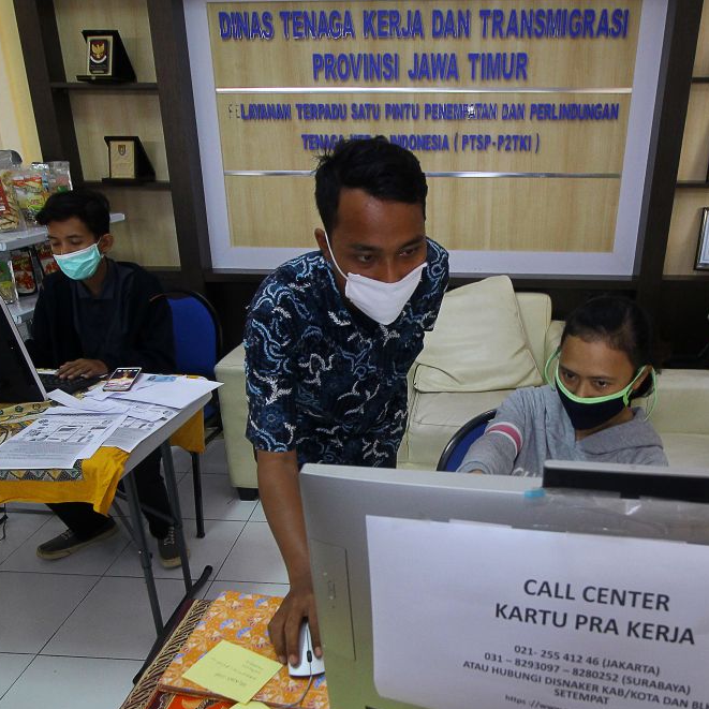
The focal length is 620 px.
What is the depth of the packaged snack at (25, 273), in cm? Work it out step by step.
Opposite edges: (19, 250), (27, 294)
Actual size ≈ 19.1 cm
Size in the image = √((27 − 19)² + (294 − 250)²) = 45 px
Depth = focal length × actual size ÷ size in the image = 620 × 19.1 ÷ 45 = 263.2 cm
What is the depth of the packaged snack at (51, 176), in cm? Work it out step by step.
Opposite edges: (31, 167), (70, 167)
Actual size ≈ 17.1 cm
Size in the image = 70 − 31 = 39 px
Depth = focal length × actual size ÷ size in the image = 620 × 17.1 ÷ 39 = 271.8 cm
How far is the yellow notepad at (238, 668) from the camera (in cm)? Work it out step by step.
Opposite edges: (182, 677), (281, 666)
Actual size ≈ 14.9 cm
Size in the image = √((281 − 182)² + (677 − 666)²) = 100 px
Depth = focal length × actual size ÷ size in the image = 620 × 14.9 ÷ 100 = 92.4 cm
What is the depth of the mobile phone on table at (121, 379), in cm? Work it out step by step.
Opposite edges: (102, 389), (141, 368)
Actual size ≈ 14.4 cm
Size in the image = √((141 − 102)² + (389 − 368)²) = 44 px
Depth = focal length × actual size ÷ size in the image = 620 × 14.4 ÷ 44 = 202.9 cm
